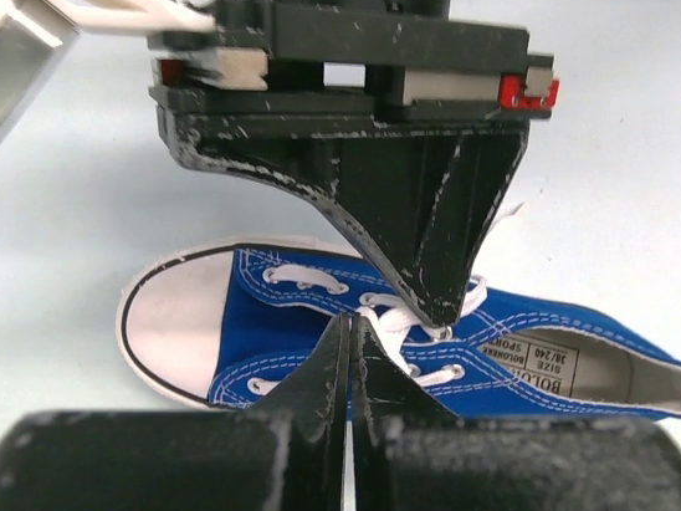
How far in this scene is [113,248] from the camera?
269 millimetres

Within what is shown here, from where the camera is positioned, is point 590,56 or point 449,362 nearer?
point 449,362

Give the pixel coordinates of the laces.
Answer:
[389, 326]

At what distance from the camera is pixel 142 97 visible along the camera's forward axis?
0.935ft

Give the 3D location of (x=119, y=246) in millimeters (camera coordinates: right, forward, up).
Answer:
(-121, 269, 5)

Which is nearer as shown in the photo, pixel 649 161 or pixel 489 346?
pixel 489 346

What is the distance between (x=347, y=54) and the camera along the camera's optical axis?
0.105 metres

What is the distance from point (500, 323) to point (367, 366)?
10.9 cm

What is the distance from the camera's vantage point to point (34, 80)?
0.325 feet

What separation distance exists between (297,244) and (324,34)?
0.484ft

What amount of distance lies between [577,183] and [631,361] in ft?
0.333

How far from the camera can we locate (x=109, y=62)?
0.289 meters

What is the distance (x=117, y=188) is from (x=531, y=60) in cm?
23.0

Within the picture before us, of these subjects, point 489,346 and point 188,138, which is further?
point 489,346

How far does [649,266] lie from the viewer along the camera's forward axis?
0.261m

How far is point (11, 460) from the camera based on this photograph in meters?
0.033

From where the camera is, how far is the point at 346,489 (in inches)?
3.30

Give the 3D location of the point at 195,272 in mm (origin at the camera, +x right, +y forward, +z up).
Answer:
(-67, 226, -8)
